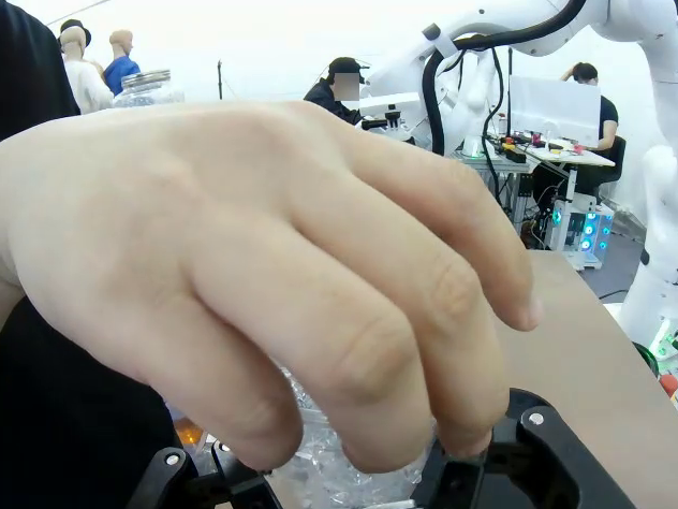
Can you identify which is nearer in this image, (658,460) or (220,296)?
(220,296)

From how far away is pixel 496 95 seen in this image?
2057 mm

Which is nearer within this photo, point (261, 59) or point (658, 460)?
point (658, 460)

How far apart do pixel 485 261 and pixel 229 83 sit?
13.390 feet

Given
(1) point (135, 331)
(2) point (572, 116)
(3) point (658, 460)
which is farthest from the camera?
(2) point (572, 116)

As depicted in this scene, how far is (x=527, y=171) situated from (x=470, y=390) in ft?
7.978

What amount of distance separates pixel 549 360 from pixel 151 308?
20.59 inches

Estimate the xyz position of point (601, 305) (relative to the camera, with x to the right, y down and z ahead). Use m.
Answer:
(0.464, 0.084, 0.572)

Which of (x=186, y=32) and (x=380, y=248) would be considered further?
(x=186, y=32)

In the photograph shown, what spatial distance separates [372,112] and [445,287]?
41.4 cm

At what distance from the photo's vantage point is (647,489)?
0.258 meters

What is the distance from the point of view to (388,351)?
69mm

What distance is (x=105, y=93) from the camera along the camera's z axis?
155.0 centimetres

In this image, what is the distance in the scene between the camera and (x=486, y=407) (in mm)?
84

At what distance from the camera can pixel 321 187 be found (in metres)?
0.085

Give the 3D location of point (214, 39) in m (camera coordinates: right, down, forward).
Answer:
(-1.269, -2.197, 3.385)

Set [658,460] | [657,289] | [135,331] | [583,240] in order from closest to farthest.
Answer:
1. [135,331]
2. [658,460]
3. [657,289]
4. [583,240]

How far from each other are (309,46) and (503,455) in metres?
3.898

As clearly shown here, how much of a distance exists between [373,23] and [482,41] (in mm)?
3318

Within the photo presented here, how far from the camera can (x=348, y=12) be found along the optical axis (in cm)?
318.4

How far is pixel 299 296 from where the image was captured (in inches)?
2.75

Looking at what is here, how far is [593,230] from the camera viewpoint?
241.4 cm

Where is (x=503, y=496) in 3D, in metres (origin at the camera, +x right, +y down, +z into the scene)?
(0.156, 0.227, 0.292)
